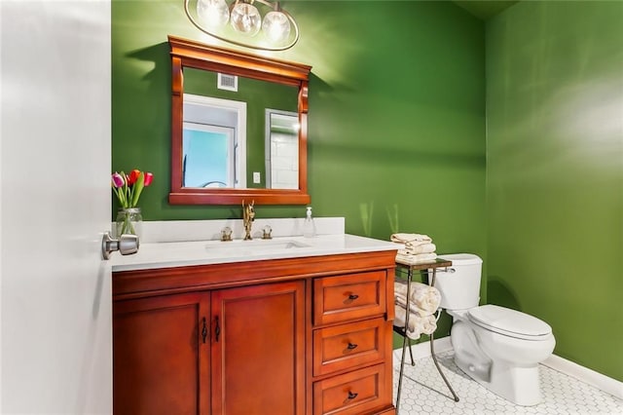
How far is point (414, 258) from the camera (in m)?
1.76
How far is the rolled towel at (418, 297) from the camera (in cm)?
177.3
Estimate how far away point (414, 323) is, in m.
1.75
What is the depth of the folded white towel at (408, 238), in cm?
182.0
